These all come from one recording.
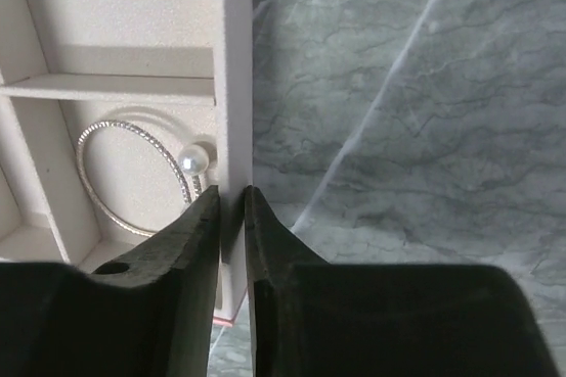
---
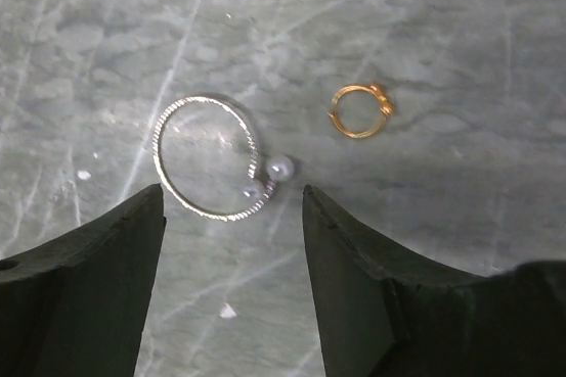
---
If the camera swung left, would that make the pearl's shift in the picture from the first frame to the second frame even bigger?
yes

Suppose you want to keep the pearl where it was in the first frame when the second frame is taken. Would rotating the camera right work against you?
no

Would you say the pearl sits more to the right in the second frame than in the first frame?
yes

